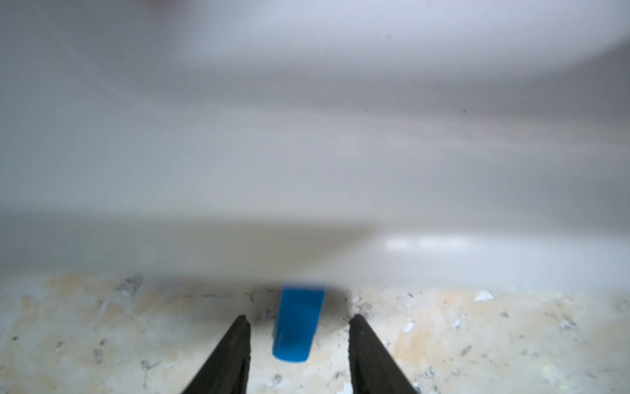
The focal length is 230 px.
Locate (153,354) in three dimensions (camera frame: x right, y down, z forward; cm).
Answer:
(-7.6, 7.0, 10.4)

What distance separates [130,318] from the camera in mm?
98

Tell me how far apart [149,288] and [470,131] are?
13.9 centimetres

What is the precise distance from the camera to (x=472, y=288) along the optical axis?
10.0 centimetres

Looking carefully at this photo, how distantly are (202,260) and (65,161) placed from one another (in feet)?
0.195

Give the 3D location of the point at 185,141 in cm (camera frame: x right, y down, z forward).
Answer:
(-4.6, -1.9, 7.9)

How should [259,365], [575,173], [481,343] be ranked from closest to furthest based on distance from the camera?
[259,365]
[575,173]
[481,343]

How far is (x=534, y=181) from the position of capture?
8.7 cm

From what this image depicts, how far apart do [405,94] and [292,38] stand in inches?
1.55

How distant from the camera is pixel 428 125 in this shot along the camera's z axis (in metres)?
0.079

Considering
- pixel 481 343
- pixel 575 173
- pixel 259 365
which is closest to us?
pixel 259 365

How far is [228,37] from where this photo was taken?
0.069 m

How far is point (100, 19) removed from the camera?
2.66 inches

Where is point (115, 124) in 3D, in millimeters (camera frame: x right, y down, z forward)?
(-70, -24, 76)

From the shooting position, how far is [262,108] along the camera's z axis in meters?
0.076

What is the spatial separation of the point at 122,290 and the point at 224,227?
0.055 meters

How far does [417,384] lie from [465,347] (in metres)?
0.030

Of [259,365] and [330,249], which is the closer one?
[259,365]

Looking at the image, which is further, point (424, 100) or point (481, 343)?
point (481, 343)

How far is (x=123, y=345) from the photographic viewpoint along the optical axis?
10.2 centimetres

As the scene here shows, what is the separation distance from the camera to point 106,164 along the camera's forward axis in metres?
0.080

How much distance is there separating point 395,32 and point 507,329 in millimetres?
128
